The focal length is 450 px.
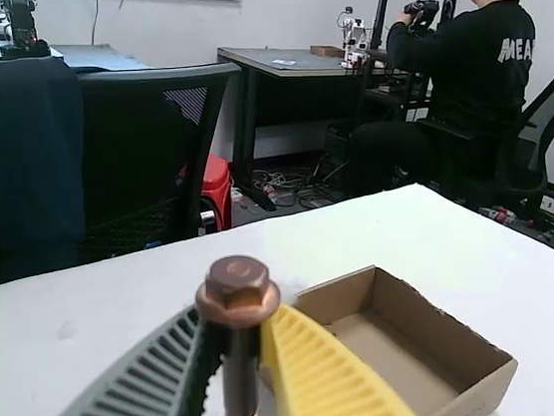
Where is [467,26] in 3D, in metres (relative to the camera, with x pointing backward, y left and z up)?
(-1.609, -0.667, 0.634)

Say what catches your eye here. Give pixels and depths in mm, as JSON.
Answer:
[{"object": "box", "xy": [461, 355], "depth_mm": 397}]

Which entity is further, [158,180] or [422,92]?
[422,92]

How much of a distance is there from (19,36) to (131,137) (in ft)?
2.093

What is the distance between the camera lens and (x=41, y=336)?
0.404 meters

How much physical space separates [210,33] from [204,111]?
5.500 feet

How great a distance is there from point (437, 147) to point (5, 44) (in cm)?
153.1

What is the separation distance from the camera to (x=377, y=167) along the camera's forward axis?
2.005m

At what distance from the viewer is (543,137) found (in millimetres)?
1915

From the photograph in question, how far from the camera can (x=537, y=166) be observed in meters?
1.963

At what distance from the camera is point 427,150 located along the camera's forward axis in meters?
1.849

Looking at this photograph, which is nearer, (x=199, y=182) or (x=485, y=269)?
(x=485, y=269)

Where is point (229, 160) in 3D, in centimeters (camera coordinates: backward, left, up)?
(-260.0, 27.5, 27.7)

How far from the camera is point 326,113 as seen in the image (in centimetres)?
269.0

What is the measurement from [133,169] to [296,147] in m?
2.205

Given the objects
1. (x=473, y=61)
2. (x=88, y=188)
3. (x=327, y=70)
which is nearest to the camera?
(x=88, y=188)

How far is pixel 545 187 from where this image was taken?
6.441 ft

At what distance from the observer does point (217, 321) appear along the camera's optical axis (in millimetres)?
113
